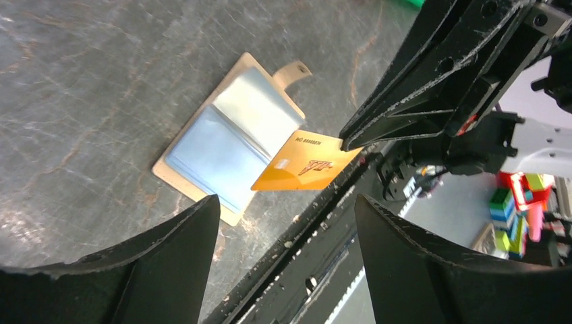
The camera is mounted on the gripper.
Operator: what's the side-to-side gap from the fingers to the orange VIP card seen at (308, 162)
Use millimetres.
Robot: It's 14 millimetres to the right.
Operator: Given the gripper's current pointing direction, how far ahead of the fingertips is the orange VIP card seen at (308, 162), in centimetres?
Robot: 4.8 centimetres forward.
